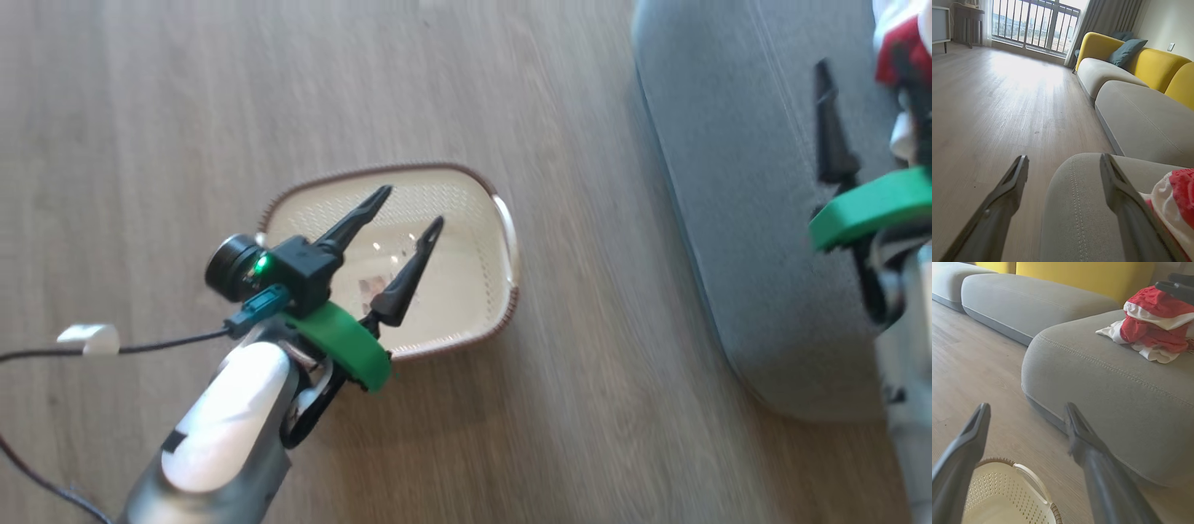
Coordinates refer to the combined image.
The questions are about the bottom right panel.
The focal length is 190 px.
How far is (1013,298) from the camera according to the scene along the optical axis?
110.1 cm

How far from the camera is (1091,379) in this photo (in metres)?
0.506

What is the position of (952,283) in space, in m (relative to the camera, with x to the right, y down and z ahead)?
(-0.939, -0.939, 1.401)

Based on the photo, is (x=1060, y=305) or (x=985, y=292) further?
(x=985, y=292)

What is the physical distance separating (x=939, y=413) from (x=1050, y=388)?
0.453 meters

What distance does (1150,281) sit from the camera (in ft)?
4.383

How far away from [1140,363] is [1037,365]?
0.292 metres

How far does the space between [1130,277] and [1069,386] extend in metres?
1.065

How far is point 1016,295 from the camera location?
1.087 m

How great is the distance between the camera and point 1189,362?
0.511 m

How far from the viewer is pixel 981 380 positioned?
0.874m

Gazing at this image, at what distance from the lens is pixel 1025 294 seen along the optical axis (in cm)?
106.3

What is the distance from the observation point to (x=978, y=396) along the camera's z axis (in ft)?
2.552

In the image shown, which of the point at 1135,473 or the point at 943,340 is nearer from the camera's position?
the point at 1135,473

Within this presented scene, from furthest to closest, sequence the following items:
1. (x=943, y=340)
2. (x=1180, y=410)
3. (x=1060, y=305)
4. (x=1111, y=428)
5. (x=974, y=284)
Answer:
1. (x=974, y=284)
2. (x=943, y=340)
3. (x=1060, y=305)
4. (x=1111, y=428)
5. (x=1180, y=410)

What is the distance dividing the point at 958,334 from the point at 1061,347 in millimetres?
1051

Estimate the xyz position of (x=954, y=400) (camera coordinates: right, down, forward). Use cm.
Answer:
(-46.4, 3.4, 72.7)
